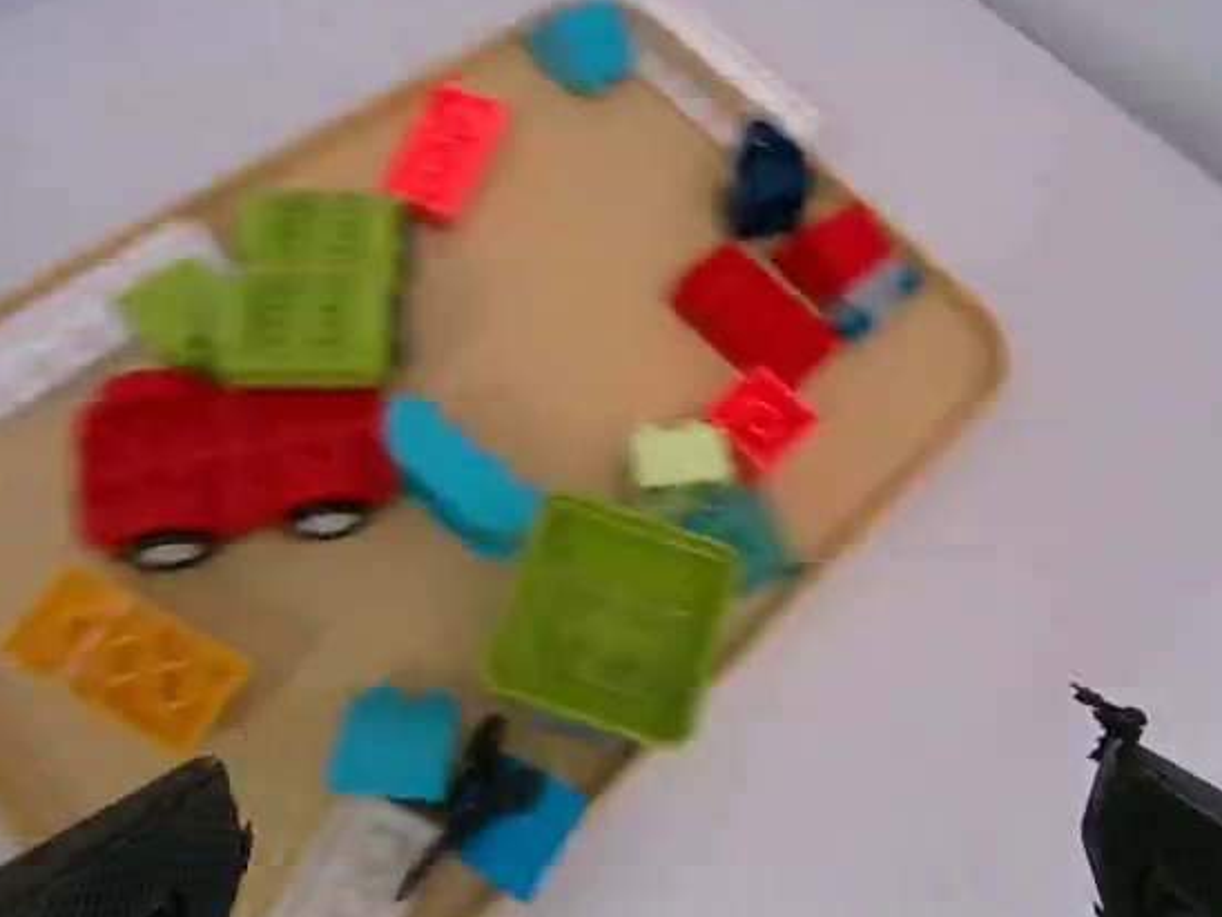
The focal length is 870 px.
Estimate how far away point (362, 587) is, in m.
0.291
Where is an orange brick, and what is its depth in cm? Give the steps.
Location: (128, 657)
Edge pixels: (35, 605), (222, 713)
Apparent size = √((222 - 35)² + (713 - 605)²) = 216 px
Physical size ≈ 6.4 cm
Depth = focal length × physical size / apparent size = 870 × 6.4 / 216 = 25.8 cm
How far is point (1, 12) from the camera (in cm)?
36.3
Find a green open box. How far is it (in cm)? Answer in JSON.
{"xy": [612, 619], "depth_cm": 27.7}
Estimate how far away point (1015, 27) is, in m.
0.495
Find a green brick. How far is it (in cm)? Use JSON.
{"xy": [311, 288], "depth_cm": 29.3}
